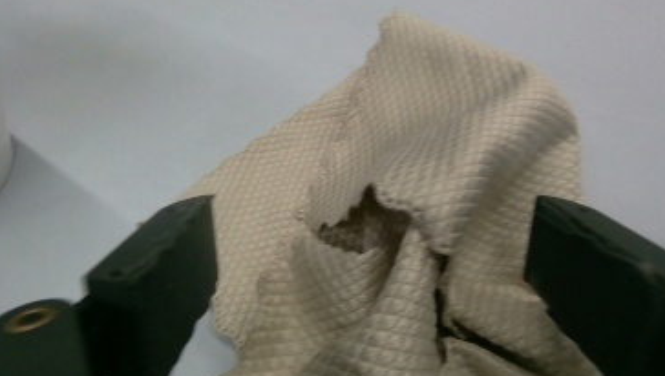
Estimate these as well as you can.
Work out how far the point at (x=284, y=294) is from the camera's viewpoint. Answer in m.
0.102
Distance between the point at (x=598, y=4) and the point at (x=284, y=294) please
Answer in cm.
22.2
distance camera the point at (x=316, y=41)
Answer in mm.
211
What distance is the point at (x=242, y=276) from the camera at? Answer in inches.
4.8
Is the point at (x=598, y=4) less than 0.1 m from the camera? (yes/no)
no
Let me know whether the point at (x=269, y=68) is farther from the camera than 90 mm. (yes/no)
yes
